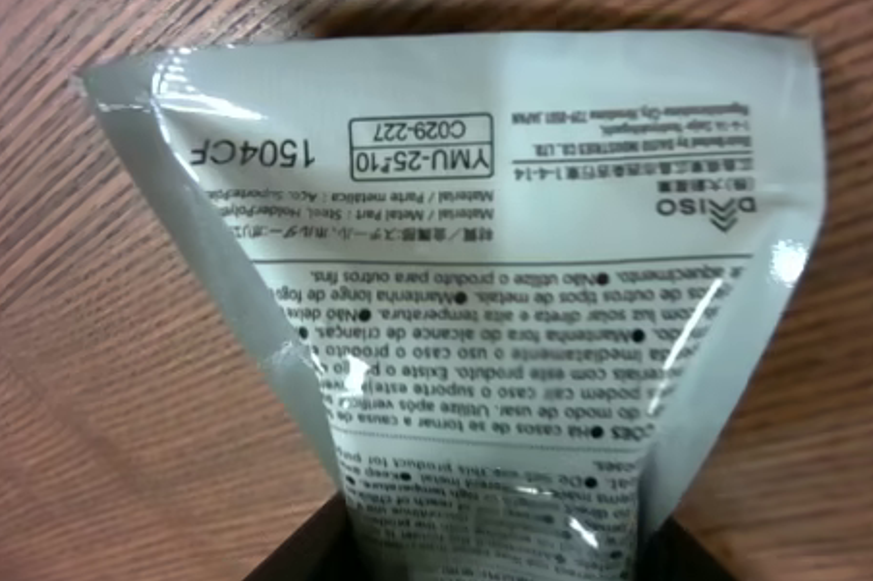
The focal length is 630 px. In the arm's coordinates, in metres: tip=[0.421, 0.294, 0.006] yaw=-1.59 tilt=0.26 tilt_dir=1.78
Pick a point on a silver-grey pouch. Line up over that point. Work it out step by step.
Silver-grey pouch: at (483, 275)
Spot straight below the gripper: (492, 519)
Offset right in the picture ≈ 0.001 m
Offset up in the picture ≈ 0.045 m
Picture right, in the arm's axes = (cos(yaw), sin(yaw)) = (cos(-1.59), sin(-1.59)) = (-0.019, -1.000)
Picture up, in the arm's axes = (-sin(yaw), cos(yaw)) = (1.000, -0.019)
Move = offset right · picture right + offset up · picture up = 0.001 · (-0.019, -1.000) + 0.045 · (1.000, -0.019) = (0.045, -0.002) m
New position = tip + move = (0.421, 0.294) + (0.045, -0.002) = (0.466, 0.292) m
Length of the move = √(0.045² + (-0.002)²) = 0.045 m
Lined up already (within 0.02 m)? 0.045 ≥ 0.02, so no
